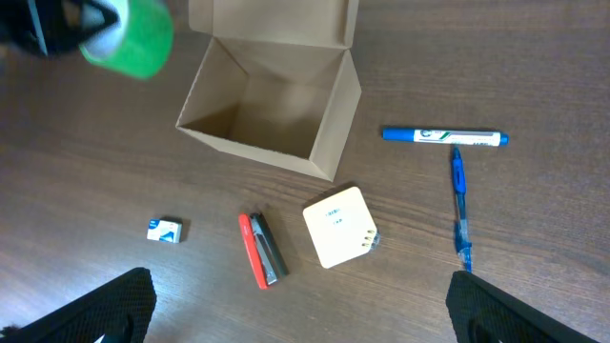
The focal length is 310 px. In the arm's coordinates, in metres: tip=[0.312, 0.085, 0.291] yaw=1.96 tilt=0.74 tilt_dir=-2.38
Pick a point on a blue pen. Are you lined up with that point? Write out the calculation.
Blue pen: pixel (462, 242)
Spot straight below the gripper: (380, 259)
Error right in the picture: about 0.091 m
Error up in the picture: about 0.020 m
Picture right, in the arm's axes = (cos(yaw), sin(yaw)) = (cos(1.96), sin(1.96)) = (-0.379, 0.925)
Picture up, in the arm's axes = (-sin(yaw), cos(yaw)) = (-0.925, -0.379)
Move = error right * picture right + error up * picture up = 0.091 * (-0.379, 0.925) + 0.020 * (-0.925, -0.379) = (-0.053, 0.077) m
Target = tip + move = (0.312, 0.085) + (-0.053, 0.077) = (0.259, 0.162) m
Length of the move = sqrt((-0.053)^2 + 0.077^2) = 0.093 m
Lined up (within 0.02 m)? 0.093 >= 0.02, so no
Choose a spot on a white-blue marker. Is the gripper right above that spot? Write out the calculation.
White-blue marker: pixel (492, 138)
Spot straight below the gripper: (380, 259)
Error right in the picture: about 0.133 m
Error up in the picture: about 0.136 m
Picture right, in the arm's axes = (cos(yaw), sin(yaw)) = (cos(1.96), sin(1.96)) = (-0.379, 0.925)
Picture up, in the arm's axes = (-sin(yaw), cos(yaw)) = (-0.925, -0.379)
Move = error right * picture right + error up * picture up = 0.133 * (-0.379, 0.925) + 0.136 * (-0.925, -0.379) = (-0.176, 0.071) m
Target = tip + move = (0.312, 0.085) + (-0.176, 0.071) = (0.136, 0.156) m
Length of the move = sqrt((-0.176)^2 + 0.071^2) = 0.190 m
Lined up (within 0.02 m)? 0.190 >= 0.02, so no
